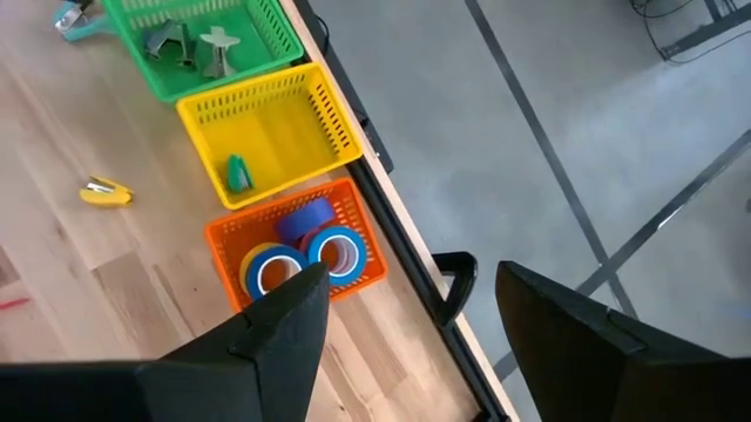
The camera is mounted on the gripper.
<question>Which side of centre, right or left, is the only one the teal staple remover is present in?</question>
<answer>Left.</answer>
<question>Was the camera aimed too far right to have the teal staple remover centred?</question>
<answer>Yes.</answer>
